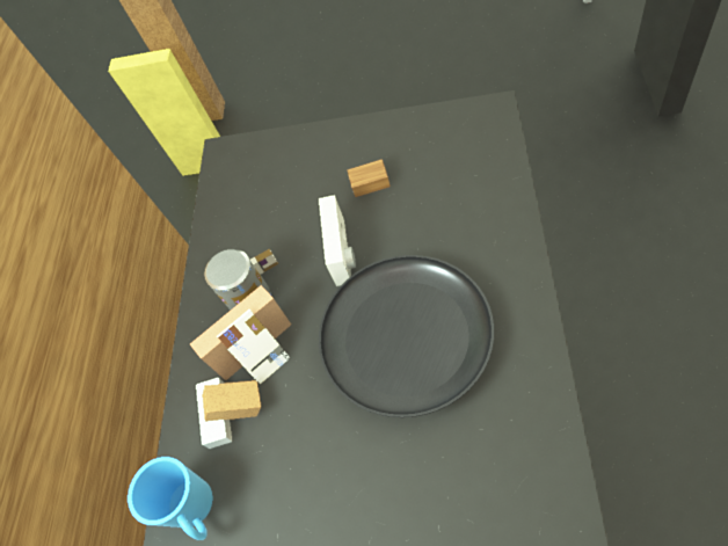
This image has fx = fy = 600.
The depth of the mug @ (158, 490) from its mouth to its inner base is 9.1 centimetres.
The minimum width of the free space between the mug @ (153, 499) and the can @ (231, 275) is 25.2 centimetres.
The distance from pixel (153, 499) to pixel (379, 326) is 40.9 centimetres.
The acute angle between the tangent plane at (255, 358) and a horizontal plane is 65 deg.
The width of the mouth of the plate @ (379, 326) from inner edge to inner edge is 26.1 centimetres.
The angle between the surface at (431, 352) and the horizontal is 0 deg.
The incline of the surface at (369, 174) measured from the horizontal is 1 deg.
